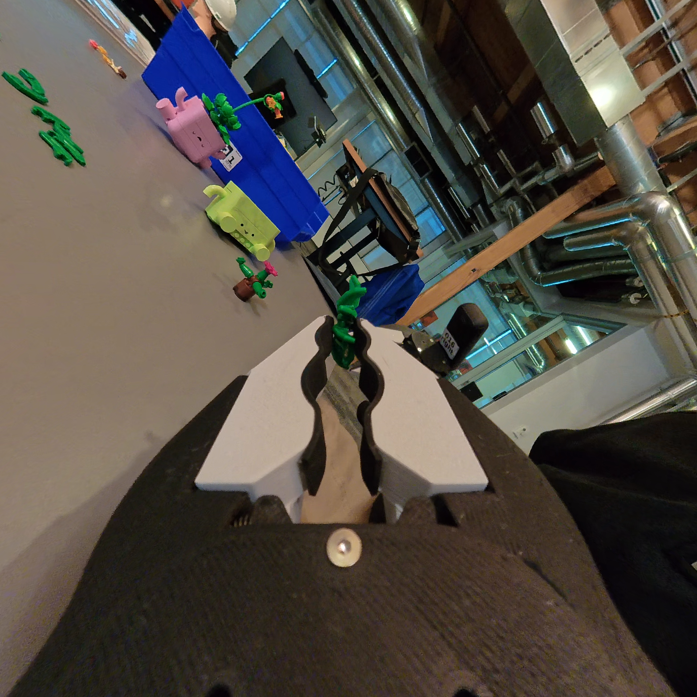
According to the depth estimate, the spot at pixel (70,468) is 0.084 meters from the camera.
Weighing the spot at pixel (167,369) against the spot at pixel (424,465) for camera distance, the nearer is the spot at pixel (424,465).
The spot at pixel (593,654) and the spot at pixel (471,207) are 5.756 meters apart.
